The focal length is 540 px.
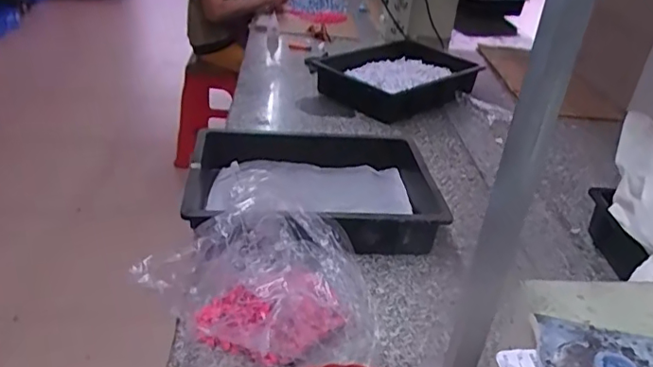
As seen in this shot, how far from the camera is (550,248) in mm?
1029

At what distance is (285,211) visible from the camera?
830 millimetres

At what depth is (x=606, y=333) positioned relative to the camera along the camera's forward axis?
0.432 m

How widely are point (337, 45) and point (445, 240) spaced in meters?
1.323

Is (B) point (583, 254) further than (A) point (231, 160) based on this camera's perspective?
No

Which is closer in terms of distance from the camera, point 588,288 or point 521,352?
point 521,352

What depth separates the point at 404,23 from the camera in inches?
85.17

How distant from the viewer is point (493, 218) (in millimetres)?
577

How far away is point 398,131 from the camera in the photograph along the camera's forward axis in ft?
4.794

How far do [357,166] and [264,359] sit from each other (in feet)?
1.811

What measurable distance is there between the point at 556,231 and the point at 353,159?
0.456 m

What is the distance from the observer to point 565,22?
17.97 inches

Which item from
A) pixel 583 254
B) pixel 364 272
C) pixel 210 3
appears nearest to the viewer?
pixel 364 272

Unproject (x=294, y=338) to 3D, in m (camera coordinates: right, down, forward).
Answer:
(-0.043, 0.212, 0.742)

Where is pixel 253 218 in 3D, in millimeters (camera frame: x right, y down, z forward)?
(-104, 51, 773)

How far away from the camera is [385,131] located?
4.727 ft

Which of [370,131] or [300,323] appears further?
[370,131]

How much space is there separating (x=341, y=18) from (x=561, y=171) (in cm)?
153.2

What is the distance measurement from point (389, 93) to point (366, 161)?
14.33 inches

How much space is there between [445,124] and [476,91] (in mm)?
309

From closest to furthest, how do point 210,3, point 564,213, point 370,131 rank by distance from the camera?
point 564,213
point 370,131
point 210,3

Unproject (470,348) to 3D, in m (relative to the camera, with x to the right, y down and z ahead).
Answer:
(0.181, 0.207, 0.681)

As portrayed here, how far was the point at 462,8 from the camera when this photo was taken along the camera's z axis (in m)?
2.286
